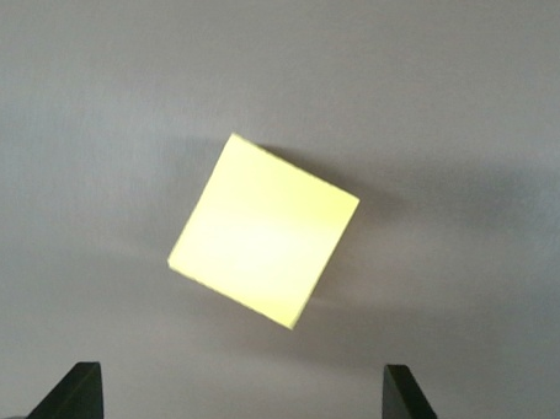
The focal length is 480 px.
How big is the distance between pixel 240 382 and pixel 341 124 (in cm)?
15.4

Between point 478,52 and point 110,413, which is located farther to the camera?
point 110,413

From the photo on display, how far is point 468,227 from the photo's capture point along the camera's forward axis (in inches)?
9.96

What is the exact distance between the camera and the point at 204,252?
203 mm

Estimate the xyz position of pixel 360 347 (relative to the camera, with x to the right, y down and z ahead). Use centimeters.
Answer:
(4.4, 7.6, 26.2)

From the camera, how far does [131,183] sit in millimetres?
263

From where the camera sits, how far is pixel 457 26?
0.806 ft

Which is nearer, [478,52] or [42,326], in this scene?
[478,52]

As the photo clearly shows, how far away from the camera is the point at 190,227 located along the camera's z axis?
0.667 feet

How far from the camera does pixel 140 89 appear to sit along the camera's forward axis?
0.259 m

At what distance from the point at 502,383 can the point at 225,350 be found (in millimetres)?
152

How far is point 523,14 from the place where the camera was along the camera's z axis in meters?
0.243

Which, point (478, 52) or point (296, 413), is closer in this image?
point (478, 52)

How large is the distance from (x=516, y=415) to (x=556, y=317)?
0.058 m

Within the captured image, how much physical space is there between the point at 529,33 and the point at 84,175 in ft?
0.813

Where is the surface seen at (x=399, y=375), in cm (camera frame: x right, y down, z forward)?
(3.5, 4.9, 14.1)

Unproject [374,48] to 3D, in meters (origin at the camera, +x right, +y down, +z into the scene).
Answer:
(0.049, -0.084, 0.249)

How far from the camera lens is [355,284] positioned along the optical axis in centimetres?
25.9

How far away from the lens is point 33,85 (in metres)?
0.262

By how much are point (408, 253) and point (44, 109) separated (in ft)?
0.705

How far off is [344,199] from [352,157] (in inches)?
2.45
